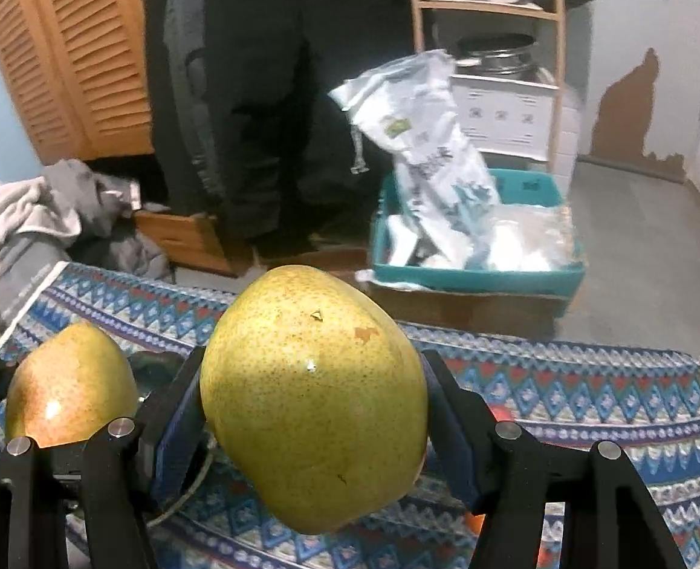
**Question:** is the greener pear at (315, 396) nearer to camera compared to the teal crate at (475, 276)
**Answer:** yes

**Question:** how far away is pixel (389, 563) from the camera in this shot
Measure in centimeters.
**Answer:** 28.0 centimeters

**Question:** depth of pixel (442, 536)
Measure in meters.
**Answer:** 0.295 meters

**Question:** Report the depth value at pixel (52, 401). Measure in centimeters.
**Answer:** 10.0 centimeters

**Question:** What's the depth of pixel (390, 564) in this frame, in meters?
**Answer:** 0.280 meters

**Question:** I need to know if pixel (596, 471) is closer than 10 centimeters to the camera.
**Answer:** yes

